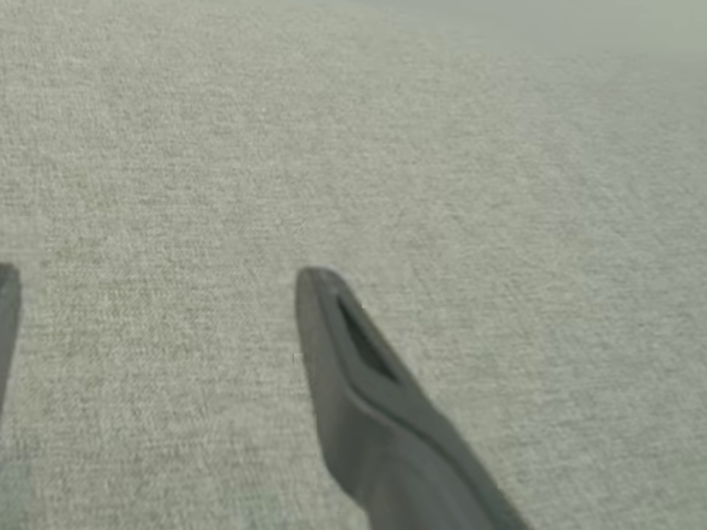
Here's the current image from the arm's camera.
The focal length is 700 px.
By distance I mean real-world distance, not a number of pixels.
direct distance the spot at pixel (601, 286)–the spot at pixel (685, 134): 15.1 centimeters
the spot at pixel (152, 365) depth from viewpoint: 14.5 centimeters
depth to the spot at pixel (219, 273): 17.2 centimeters
